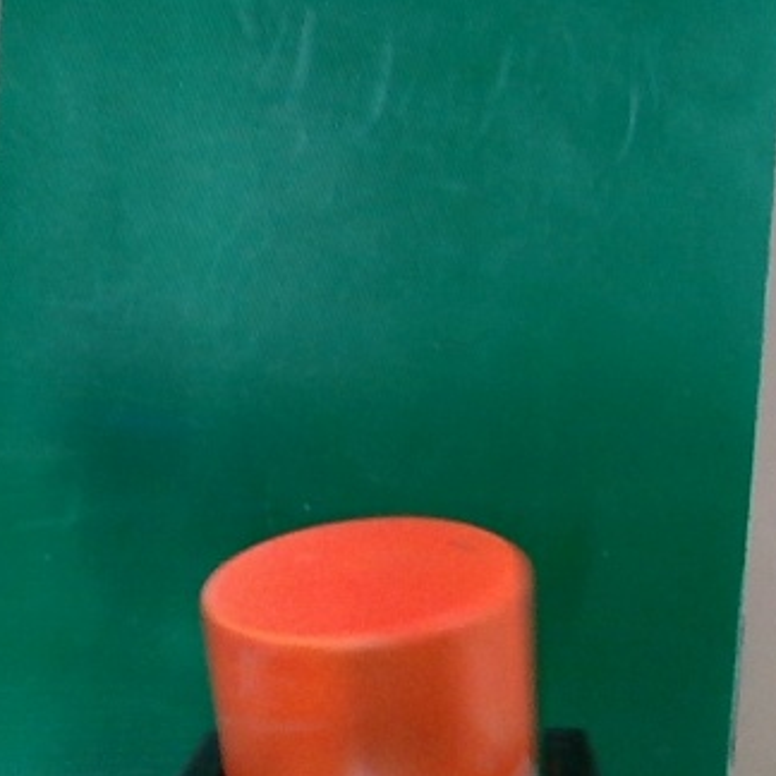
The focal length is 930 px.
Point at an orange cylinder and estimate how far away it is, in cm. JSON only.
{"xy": [372, 767], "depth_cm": 11.6}
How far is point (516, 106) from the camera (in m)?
0.175
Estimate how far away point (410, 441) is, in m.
0.176
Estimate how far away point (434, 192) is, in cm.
17.3
